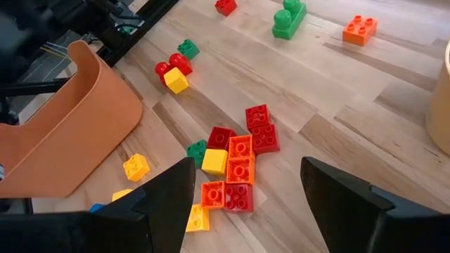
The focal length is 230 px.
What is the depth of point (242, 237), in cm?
27.8
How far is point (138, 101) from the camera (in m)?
0.438
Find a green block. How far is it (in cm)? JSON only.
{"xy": [288, 17], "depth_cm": 35.7}
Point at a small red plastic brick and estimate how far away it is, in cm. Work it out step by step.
Position in the image: (238, 192)
Edges: (239, 184), (239, 211)
Apparent size = 211 - 184 = 27 px
Actual size ≈ 3.2 cm
Distance = focal length · actual size / apparent size = 230 · 3.2 / 27 = 27.3 cm
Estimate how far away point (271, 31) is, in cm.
40.4
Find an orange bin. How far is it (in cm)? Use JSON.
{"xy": [55, 147], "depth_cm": 34.2}
